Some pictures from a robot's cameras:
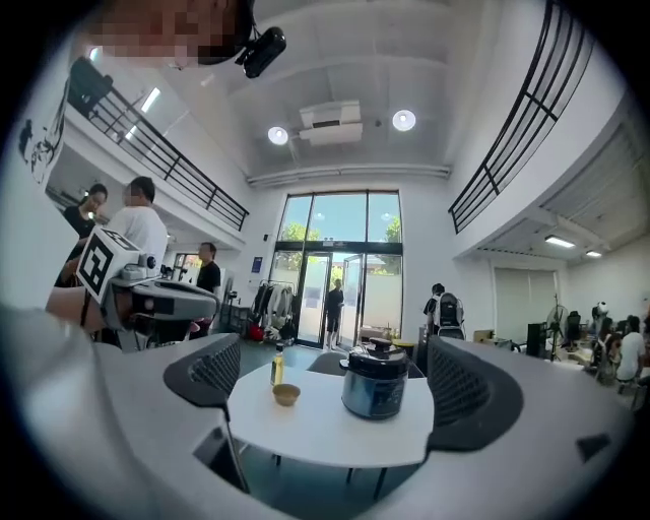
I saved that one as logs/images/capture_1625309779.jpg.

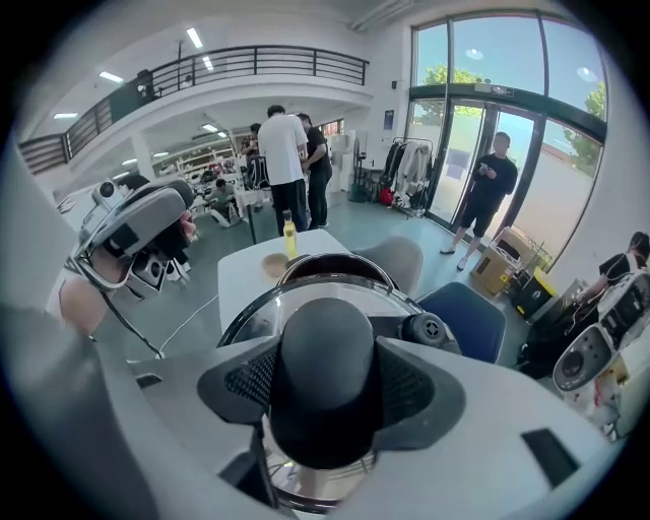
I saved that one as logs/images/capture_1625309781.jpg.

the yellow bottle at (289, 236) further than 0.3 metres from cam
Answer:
yes
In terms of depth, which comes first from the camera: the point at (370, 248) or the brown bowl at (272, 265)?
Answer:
Going with the brown bowl at (272, 265).
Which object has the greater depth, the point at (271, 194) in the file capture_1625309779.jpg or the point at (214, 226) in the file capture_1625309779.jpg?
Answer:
The point at (271, 194) in the file capture_1625309779.jpg, by depth.
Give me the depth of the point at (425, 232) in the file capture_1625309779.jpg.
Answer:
Approximately 3.97 metres.
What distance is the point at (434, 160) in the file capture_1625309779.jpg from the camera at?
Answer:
Depth: 4.06 metres.
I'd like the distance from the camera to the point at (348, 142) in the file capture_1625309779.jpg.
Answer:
Approximately 4.40 metres.
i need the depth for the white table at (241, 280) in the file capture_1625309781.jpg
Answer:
Estimated at 0.66 metres.
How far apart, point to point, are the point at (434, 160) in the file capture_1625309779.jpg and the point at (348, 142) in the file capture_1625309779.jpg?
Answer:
~2.99 metres
